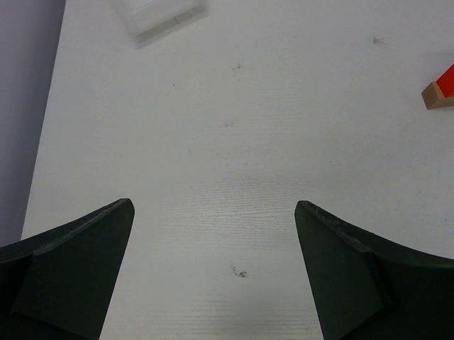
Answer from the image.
If I wanted my jaws lined up with the red block, how far would I slide sideways? Give it in mm.
right 256 mm
how far forward must the claw go to be level with the red block
Give it in mm.
199 mm
